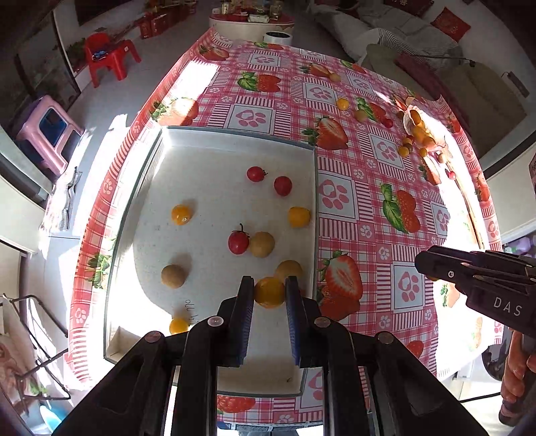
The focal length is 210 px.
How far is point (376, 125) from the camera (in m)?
0.344
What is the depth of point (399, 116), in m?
0.377
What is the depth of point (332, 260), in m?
0.239
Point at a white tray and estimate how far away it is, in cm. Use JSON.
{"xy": [235, 138], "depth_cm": 24.3}
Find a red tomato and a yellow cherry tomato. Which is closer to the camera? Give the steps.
Red tomato: at (239, 242), depth ≈ 20.7 cm
Yellow cherry tomato: at (269, 292), depth ≈ 11.6 cm
Compare the depths: 11.6 < 20.7
Answer: yellow cherry tomato
